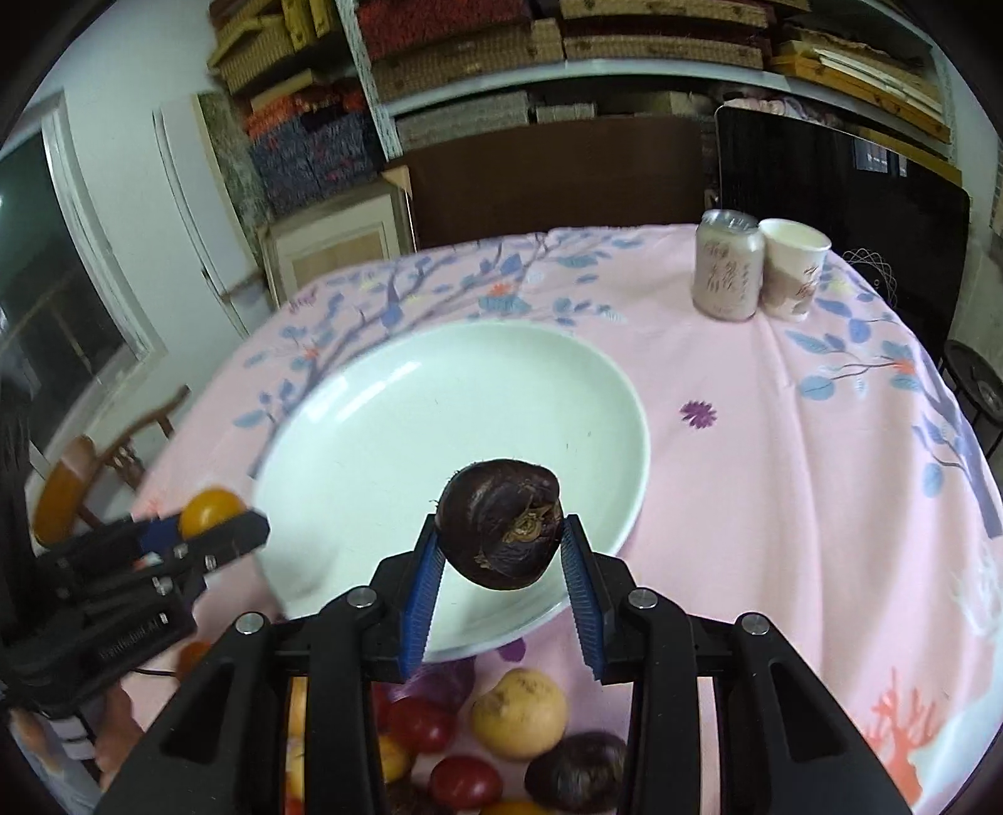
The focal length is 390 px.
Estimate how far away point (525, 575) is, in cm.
10.7
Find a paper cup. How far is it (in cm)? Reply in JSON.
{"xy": [795, 247], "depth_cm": 22.8}
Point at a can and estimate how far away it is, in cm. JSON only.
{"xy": [729, 239], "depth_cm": 24.9}
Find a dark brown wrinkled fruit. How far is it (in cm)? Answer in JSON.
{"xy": [499, 516], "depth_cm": 10.4}
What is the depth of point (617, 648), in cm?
6.3
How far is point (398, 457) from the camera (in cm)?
26.1
